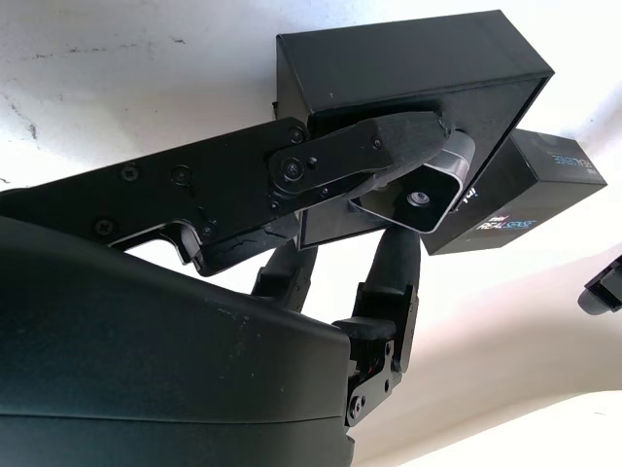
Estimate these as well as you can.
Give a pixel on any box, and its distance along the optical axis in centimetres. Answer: x=408, y=68, 12.0 cm
